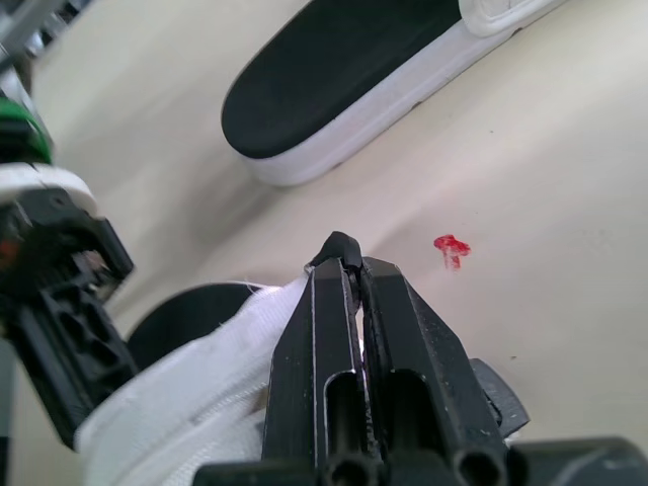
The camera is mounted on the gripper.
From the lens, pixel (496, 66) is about 6.2 inches away.
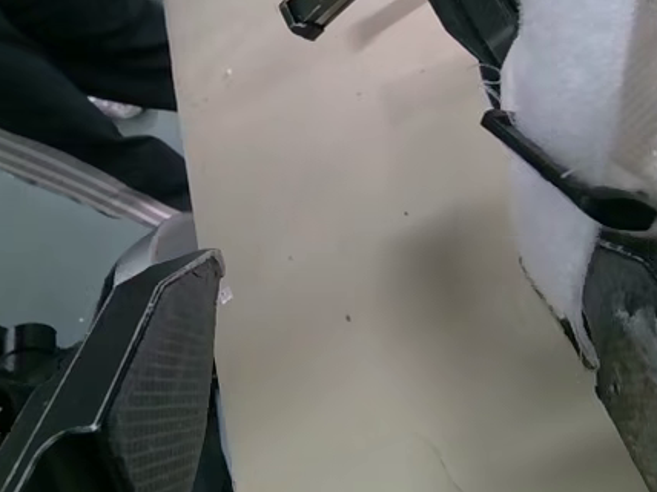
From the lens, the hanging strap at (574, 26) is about 2.8 inches away.
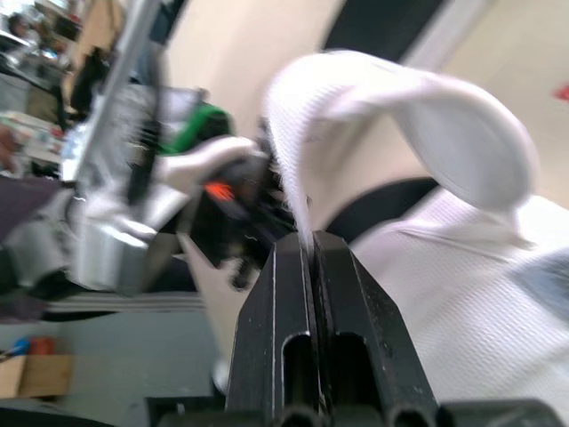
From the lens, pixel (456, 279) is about 5.9 inches away.
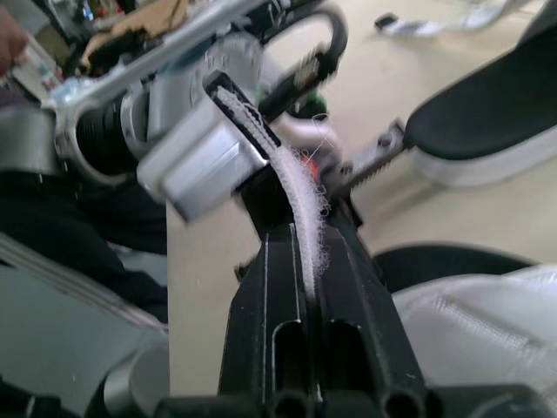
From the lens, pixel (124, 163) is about 9.9 inches away.
